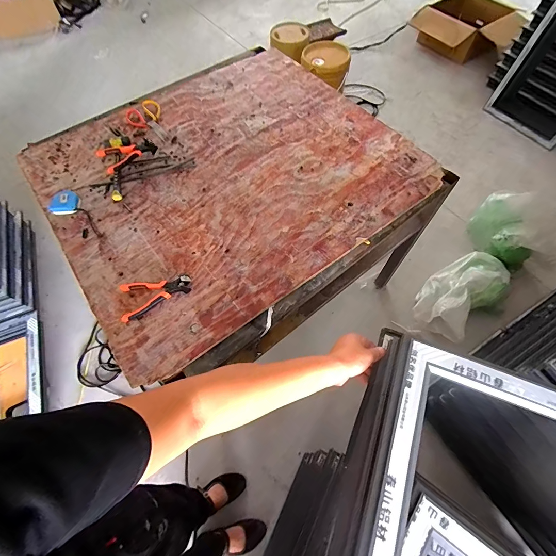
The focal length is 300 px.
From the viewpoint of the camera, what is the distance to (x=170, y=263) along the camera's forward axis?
78.2 centimetres

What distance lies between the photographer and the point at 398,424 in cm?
42.5

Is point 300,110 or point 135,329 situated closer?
point 135,329

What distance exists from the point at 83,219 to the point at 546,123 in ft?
9.068

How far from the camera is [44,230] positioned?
5.306 ft

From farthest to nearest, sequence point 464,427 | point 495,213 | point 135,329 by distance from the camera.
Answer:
point 495,213
point 464,427
point 135,329

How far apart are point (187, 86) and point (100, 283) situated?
82.2cm

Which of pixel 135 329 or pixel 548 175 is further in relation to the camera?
pixel 548 175

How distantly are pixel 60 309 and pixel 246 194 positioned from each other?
1.200m

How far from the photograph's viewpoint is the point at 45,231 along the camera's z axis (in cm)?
162.0

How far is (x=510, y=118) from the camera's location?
2.088 m

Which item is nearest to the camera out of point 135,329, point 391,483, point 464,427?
point 391,483

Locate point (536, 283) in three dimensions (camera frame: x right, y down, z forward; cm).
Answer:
(125.8, 2.6, 147.4)

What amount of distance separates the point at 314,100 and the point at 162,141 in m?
0.554

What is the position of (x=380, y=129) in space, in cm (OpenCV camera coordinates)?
(34.1, -49.1, 100.2)

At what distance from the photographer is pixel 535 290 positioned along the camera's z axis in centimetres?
147.9

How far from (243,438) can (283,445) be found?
6.76 inches

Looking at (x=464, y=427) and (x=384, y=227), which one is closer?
(x=384, y=227)

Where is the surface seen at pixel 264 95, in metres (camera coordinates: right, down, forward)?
(-0.048, -0.659, 1.094)

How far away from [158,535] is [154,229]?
66.9 centimetres

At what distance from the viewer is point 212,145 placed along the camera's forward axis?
3.233ft

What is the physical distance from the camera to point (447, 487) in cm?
123.5

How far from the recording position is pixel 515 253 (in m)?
1.550
